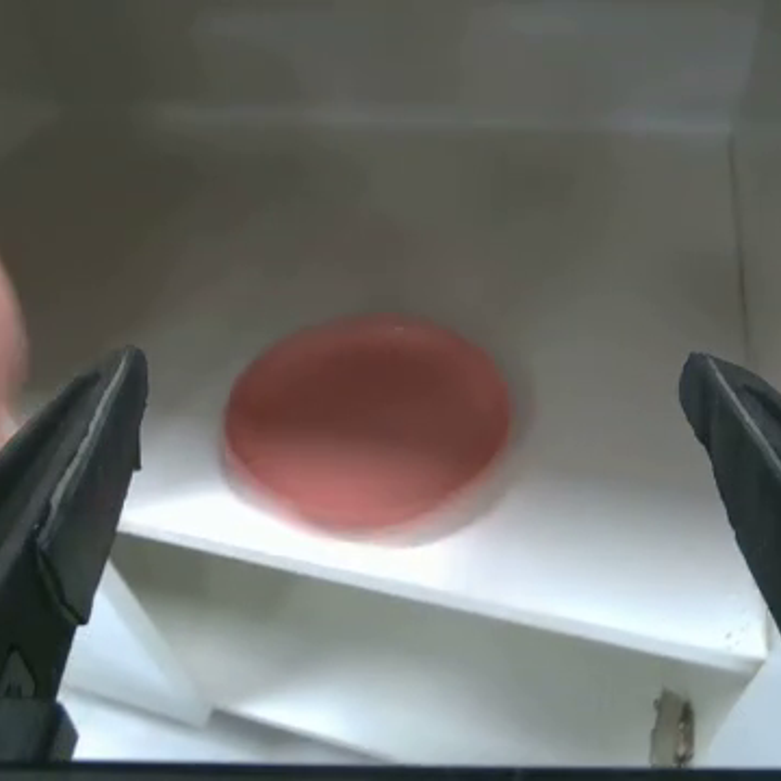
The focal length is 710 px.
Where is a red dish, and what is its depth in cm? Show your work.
Pixel: (367, 424)
Opposite edges: (224, 428), (510, 428)
Size in pixels = 510 - 224 = 286 px
True size ≈ 18.0 cm
Depth = focal length * true size / size in pixels = 710 * 18.0 / 286 = 44.7 cm
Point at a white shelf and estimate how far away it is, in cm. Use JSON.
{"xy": [545, 567], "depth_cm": 38.9}
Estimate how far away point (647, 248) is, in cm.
59.3
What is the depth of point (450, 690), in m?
0.60
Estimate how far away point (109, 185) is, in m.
0.71
